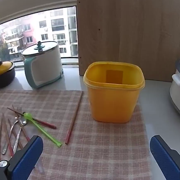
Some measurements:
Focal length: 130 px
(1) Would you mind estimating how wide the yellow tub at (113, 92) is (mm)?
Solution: 120 mm
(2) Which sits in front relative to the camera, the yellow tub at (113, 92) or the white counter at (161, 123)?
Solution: the yellow tub
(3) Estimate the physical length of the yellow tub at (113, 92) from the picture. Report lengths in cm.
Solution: 17.2 cm
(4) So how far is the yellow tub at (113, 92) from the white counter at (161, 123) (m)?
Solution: 0.209 m
